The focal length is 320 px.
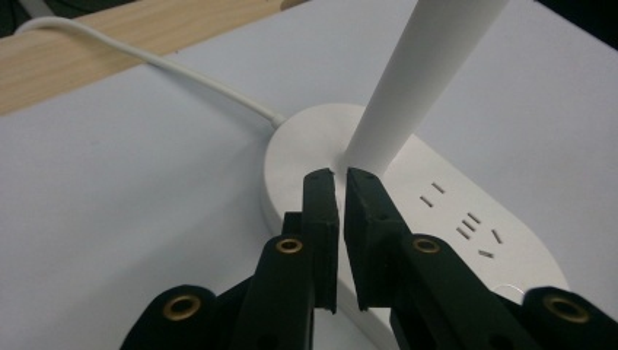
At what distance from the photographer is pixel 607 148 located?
0.26 m

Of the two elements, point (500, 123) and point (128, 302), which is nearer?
point (128, 302)

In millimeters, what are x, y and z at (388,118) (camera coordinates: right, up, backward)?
(31, 22, -122)

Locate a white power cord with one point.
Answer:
(147, 60)

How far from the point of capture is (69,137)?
0.18m

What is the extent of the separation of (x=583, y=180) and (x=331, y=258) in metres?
0.26

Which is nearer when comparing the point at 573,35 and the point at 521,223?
the point at 521,223

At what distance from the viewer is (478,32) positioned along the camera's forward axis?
0.09 metres

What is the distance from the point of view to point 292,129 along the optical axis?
178 millimetres

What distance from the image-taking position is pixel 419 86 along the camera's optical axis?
106 millimetres

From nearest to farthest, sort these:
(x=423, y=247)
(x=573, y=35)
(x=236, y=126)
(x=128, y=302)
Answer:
(x=423, y=247)
(x=128, y=302)
(x=236, y=126)
(x=573, y=35)

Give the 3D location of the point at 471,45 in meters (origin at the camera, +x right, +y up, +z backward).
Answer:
(0.048, 0.038, -0.092)

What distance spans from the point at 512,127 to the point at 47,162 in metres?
0.32

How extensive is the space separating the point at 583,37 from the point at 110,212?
18.31 inches

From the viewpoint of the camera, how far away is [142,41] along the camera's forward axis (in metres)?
0.26

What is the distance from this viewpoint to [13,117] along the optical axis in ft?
0.61

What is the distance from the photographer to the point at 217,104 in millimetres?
215

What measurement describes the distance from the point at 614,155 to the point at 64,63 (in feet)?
1.44
